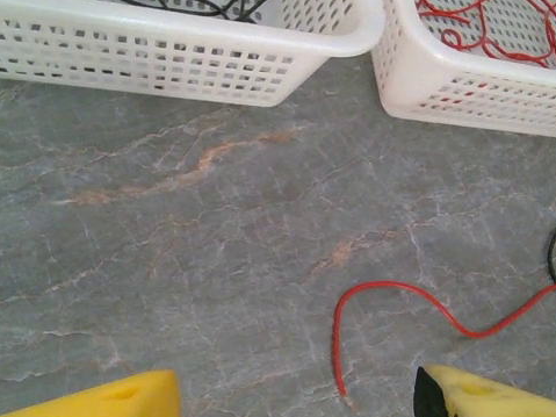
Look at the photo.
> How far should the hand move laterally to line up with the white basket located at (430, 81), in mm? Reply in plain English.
The side offset from the fingertips to the white basket located at (430, 81) works out to 90 mm to the right.
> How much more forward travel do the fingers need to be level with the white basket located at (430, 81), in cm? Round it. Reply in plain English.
Measured along the approach axis, the fingertips are short of the white basket located at (430, 81) by 25 cm.
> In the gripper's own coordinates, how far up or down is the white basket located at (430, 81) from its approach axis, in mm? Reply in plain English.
The TCP, moving up or down in the gripper's frame to center on the white basket located at (430, 81), needs to go 23 mm up.
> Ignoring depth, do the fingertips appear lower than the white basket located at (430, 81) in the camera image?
Yes.
